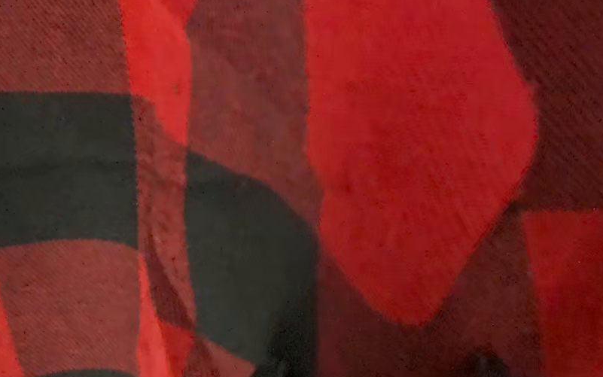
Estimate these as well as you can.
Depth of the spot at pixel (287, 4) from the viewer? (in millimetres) 84 millimeters
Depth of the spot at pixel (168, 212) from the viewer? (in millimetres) 122 millimeters
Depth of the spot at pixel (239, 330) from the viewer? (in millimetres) 116 millimeters
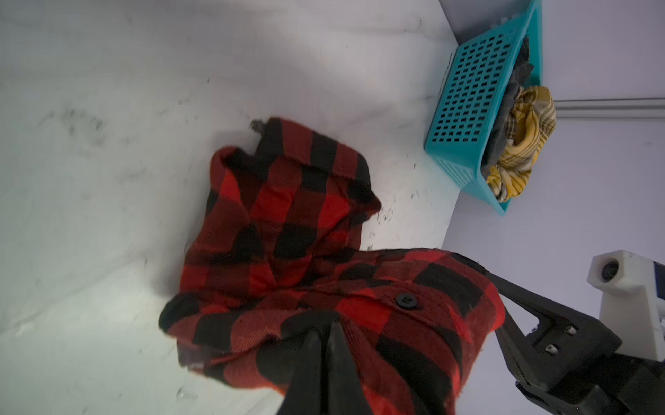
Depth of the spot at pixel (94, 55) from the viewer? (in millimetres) 137 millimeters
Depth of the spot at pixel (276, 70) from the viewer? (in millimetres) 213 millimeters
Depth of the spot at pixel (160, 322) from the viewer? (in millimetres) 180 millimeters
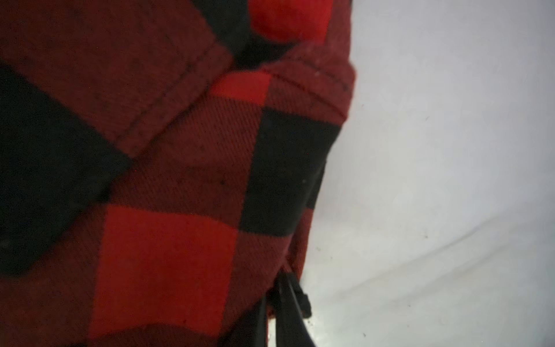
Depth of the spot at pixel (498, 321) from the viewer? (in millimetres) 142 millimeters
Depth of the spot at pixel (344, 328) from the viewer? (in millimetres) 118 millimeters
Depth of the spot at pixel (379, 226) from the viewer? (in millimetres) 116 millimeters
